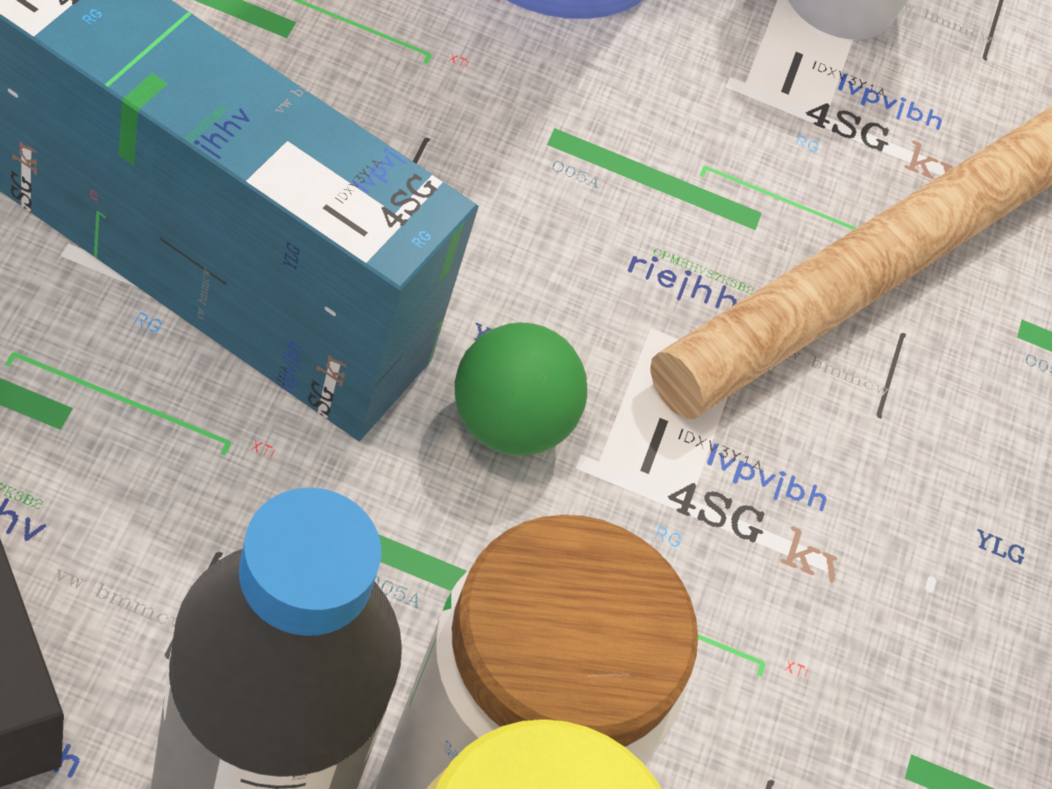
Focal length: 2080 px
Q1. Judging by the image, how wide do you think the ball is, in mm? Answer in JSON.
A1. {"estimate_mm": 41}

Q2. Kindly provide the distance between the bottle located at (282, 655) and the ball located at (521, 388). [mm] Answer in JSON.
A2. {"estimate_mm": 189}

Q3. Which is at a greater distance from the camera, the ball or the jar located at (550, 646)? Answer in JSON.
A3. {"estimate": "ball"}

